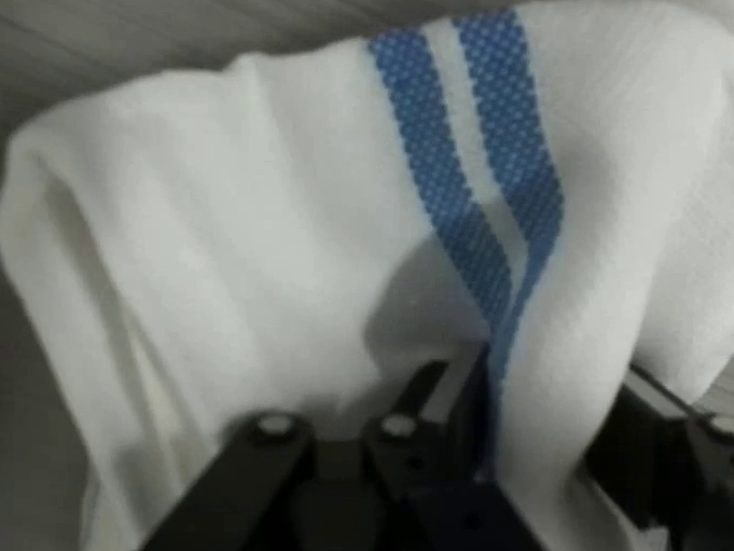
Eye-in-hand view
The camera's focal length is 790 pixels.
distance camera to pixel column 611, row 480 - 12.8 centimeters.
the cloth at column 322, row 212 range from camera - 14.4 centimeters.
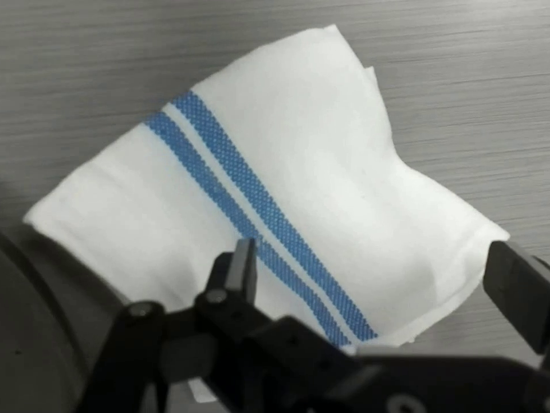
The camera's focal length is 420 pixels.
distance camera to the striped cloth at column 295, row 189 - 18.9 centimeters.
pixel column 162, row 144 range from camera - 18.2 centimeters.
